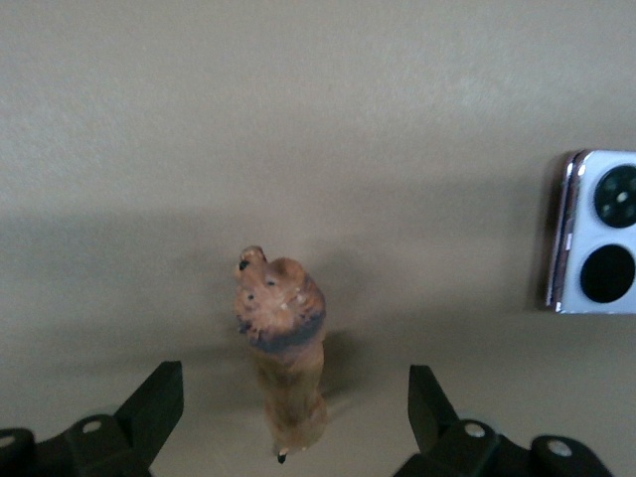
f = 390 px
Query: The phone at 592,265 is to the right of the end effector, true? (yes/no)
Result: yes
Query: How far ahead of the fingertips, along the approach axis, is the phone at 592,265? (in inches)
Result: 1.2 in
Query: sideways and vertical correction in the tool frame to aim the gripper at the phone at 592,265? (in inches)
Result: right by 5.8 in; up by 1.9 in
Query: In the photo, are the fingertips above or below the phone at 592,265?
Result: below
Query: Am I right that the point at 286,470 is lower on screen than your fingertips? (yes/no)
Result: yes
